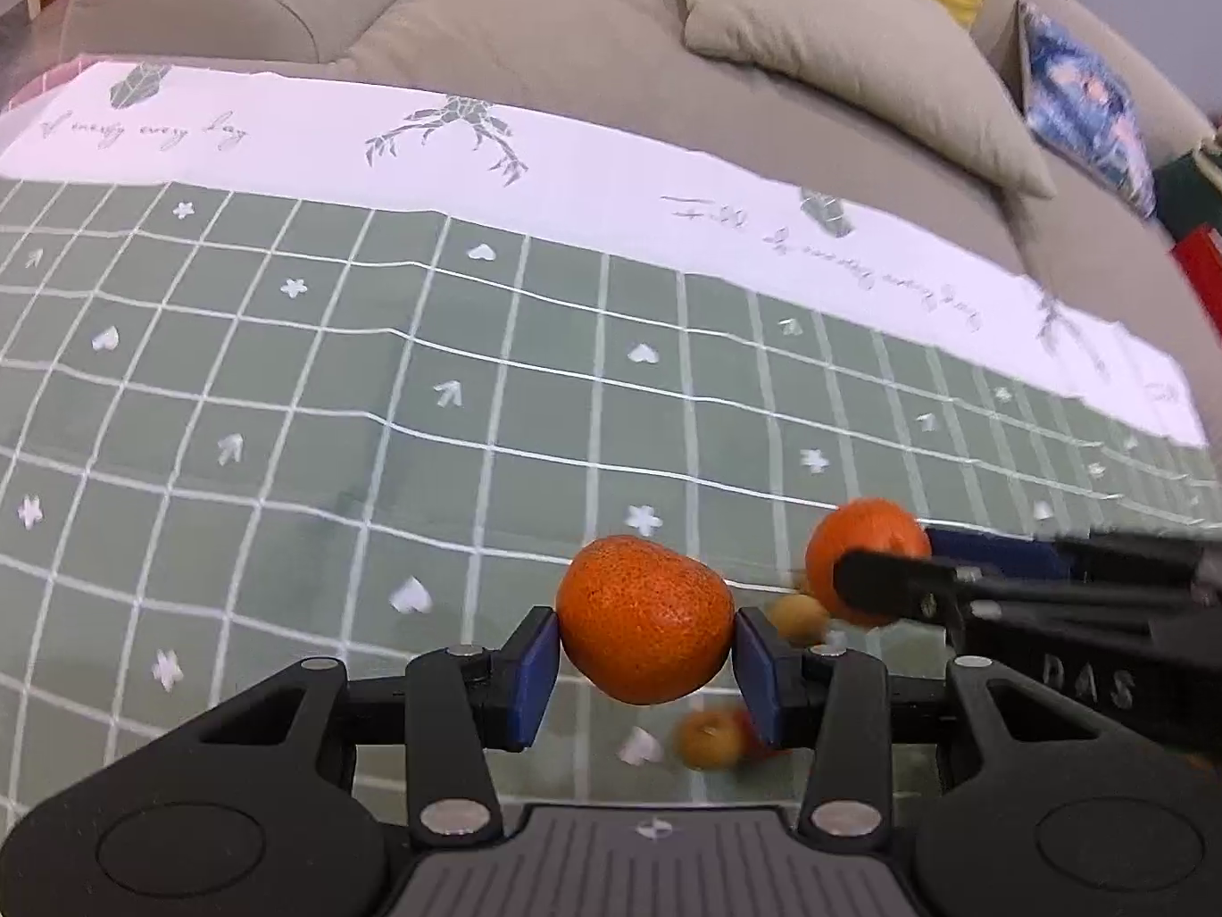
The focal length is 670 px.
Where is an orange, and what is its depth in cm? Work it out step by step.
Position in the image: (647, 620)
Edges: (559, 586), (724, 660)
Size in the image = sqrt((724 - 559)**2 + (660 - 586)**2) = 181 px
Actual size ~ 4.1 cm
Depth = focal length * actual size / size in the image = 670 * 4.1 / 181 = 15.2 cm
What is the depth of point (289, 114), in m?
0.359
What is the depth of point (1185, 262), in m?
0.835
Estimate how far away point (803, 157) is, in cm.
52.0
